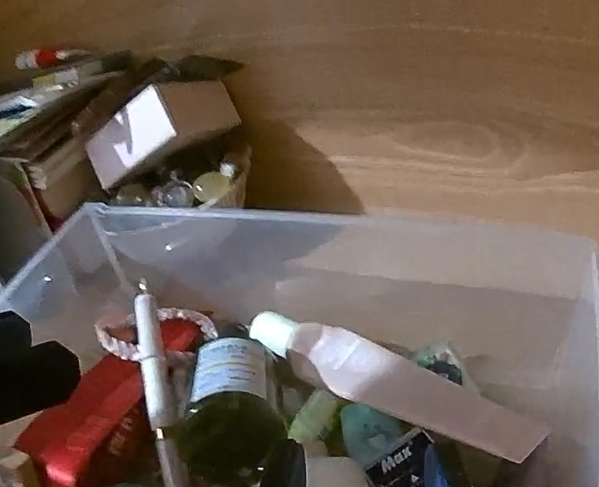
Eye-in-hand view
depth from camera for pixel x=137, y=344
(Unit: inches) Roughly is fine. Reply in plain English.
Seen from the camera, pixel x=137, y=344 lies at a depth of 10 inches.
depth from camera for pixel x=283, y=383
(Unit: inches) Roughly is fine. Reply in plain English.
Seen from the camera, pixel x=283, y=383 lies at a depth of 9 inches.
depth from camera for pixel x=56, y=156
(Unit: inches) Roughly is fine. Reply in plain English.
Seen from the camera, pixel x=56, y=156 lies at a depth of 12 inches.
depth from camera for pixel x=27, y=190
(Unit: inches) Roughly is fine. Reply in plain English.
Seen from the camera, pixel x=27, y=190 lies at a depth of 12 inches.
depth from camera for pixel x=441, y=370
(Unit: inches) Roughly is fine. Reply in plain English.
Seen from the camera, pixel x=441, y=370 lies at a depth of 8 inches.
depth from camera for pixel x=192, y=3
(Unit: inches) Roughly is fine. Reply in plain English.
Seen from the camera, pixel x=192, y=3 lies at a depth of 12 inches.
